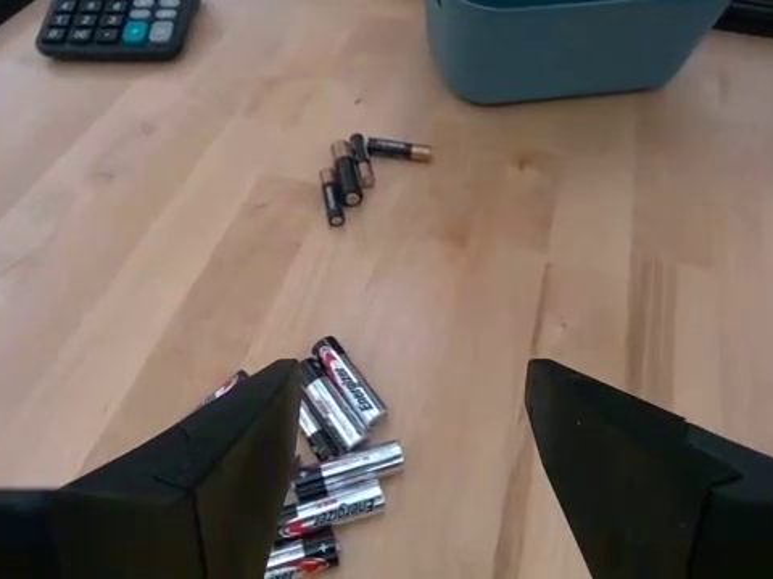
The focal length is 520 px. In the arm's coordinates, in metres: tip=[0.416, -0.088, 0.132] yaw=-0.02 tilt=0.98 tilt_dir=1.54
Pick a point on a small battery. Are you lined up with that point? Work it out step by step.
Small battery: pixel (322, 480)
Where the gripper would land if lowered vertically: (389, 534)
Offset right in the picture ≈ -0.029 m
Offset up in the picture ≈ 0.020 m
Picture right, in the arm's axes = (cos(yaw), sin(yaw)) = (cos(-0.02), sin(-0.02)) = (1.000, -0.020)
Picture up, in the arm's axes = (-sin(yaw), cos(yaw)) = (0.020, 1.000)
Move = offset right * picture right + offset up * picture up = -0.029 * (1.000, -0.020) + 0.020 * (0.020, 1.000) = (-0.029, 0.021) m
Target = tip + move = (0.416, -0.088) + (-0.029, 0.021) = (0.387, -0.067) m
Length of the move = sqrt((-0.029)^2 + 0.021^2) = 0.036 m
Lined up (within 0.02 m)? 0.036 >= 0.02, so no
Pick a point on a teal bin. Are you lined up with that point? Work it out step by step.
Teal bin: pixel (519, 49)
Where the gripper would land if lowered vertically: (389, 534)
Offset right in the picture ≈ 0.087 m
Offset up in the picture ≈ 0.289 m
Picture right, in the arm's axes = (cos(yaw), sin(yaw)) = (cos(-0.02), sin(-0.02)) = (1.000, -0.020)
Picture up, in the arm's axes = (-sin(yaw), cos(yaw)) = (0.020, 1.000)
Move = offset right * picture right + offset up * picture up = 0.087 * (1.000, -0.020) + 0.289 * (0.020, 1.000) = (0.093, 0.287) m
Target = tip + move = (0.416, -0.088) + (0.093, 0.287) = (0.509, 0.199) m
Length of the move = sqrt(0.093^2 + 0.287^2) = 0.302 m
Lined up (within 0.02 m)? 0.302 >= 0.02, so no
